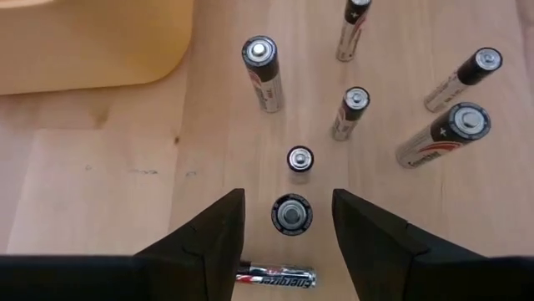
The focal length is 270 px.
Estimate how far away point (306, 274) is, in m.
0.125
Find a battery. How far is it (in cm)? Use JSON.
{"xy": [481, 65], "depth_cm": 10.0}
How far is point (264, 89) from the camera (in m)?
0.123
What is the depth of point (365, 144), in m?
0.141
